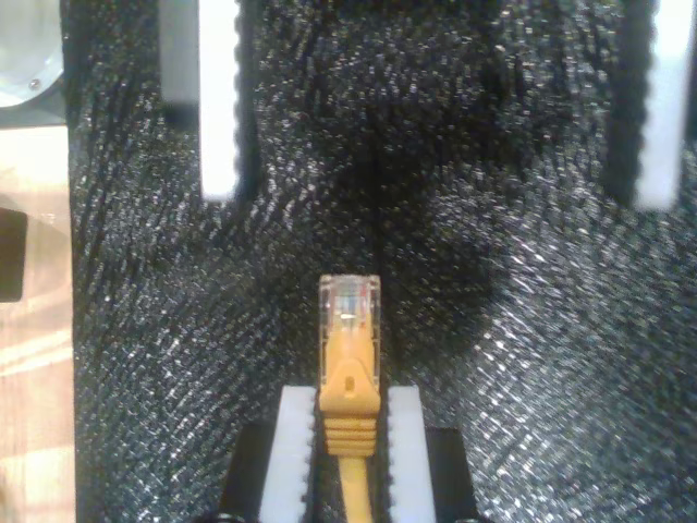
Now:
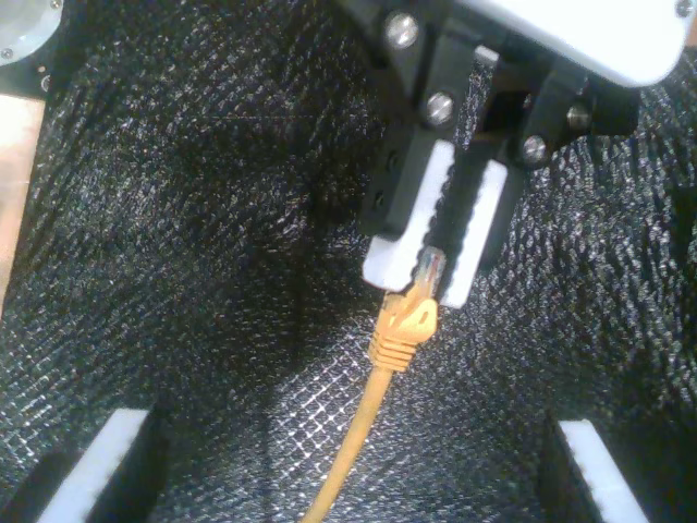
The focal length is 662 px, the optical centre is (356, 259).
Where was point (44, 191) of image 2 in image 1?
[82, 219]
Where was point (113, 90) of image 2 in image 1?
[125, 97]
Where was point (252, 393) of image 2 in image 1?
hidden
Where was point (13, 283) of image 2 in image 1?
[74, 320]
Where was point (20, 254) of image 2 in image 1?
[74, 289]
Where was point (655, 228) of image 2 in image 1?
out of view
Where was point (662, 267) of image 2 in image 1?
out of view
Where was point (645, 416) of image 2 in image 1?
out of view
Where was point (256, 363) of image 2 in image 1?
hidden
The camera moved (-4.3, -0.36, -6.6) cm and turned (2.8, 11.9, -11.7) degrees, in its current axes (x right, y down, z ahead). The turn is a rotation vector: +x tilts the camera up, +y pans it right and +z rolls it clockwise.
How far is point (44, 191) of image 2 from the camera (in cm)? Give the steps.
Same point in image 1: (82, 219)
Lens distortion: small
Without the rotation = (82, 219) rotated by (-2.8, -11.9, 11.7) degrees = (-82, 173)
Shift in x = -82 - 44 = -126 px
Pixels from centre = -82 - 356 = -438 px
Depth = (focal length × move right - pixels from centre × move ahead) / shift = (662 × (-4.3) - (-438) × (-6.6)) / (-126) = (-2846.6 - 2890.8) / (-126) = -5737.4 / (-126) = 45.5 cm
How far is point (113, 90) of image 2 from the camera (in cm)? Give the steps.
Same point in image 1: (125, 97)
Lens distortion: small
Without the rotation = (125, 97) rotated by (-2.8, -11.9, 11.7) degrees = (1, 56)
Shift in x = 1 - 113 = -112 px
Pixels from centre = 1 - 356 = -355 px
Depth = (focal length × move right - pixels from centre × move ahead) / shift = (662 × (-4.3) - (-355) × (-6.6)) / (-112) = (-2846.6 - 2343) / (-112) = -5189.6 / (-112) = 46.3 cm
